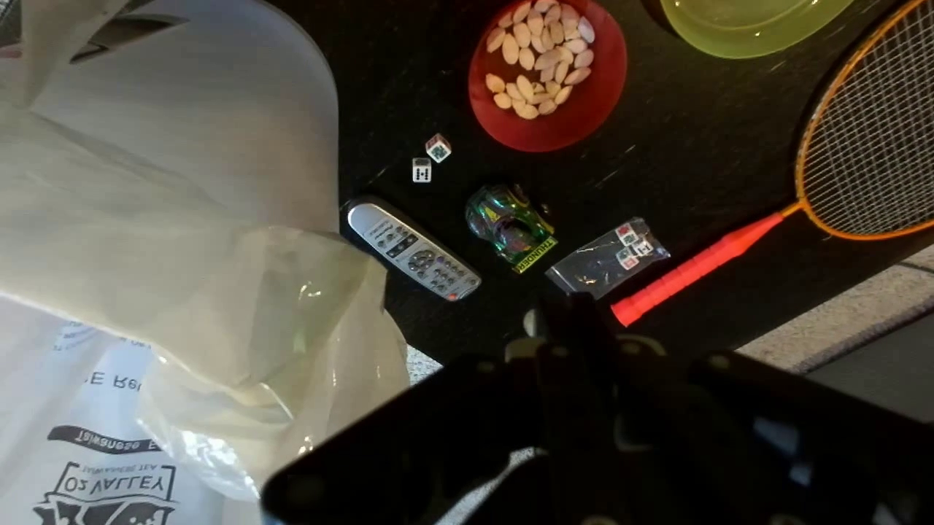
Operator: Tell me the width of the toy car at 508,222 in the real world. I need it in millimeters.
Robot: Around 53 millimeters across.
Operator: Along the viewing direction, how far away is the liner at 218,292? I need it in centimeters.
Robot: Depth: 15.8 centimeters.
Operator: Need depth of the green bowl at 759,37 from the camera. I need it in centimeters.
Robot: It's 44.2 centimeters away.
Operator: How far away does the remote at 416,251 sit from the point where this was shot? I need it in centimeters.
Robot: 53.3 centimeters from the camera.
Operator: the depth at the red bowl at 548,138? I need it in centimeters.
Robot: It's 44.8 centimeters away.
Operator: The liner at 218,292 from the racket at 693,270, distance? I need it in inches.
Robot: I'd say 21.3 inches.
